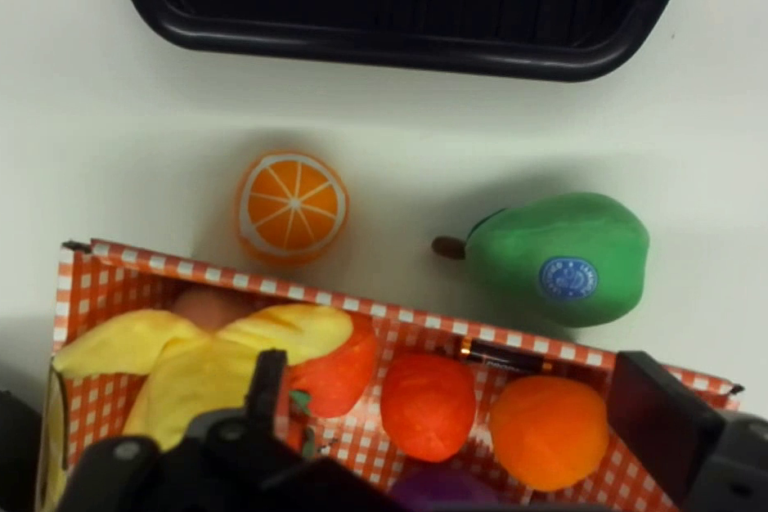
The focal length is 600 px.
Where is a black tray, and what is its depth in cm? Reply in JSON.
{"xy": [566, 40], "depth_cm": 28.8}
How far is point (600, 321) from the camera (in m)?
0.272
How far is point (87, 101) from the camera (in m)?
0.308
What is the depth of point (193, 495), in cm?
11.2
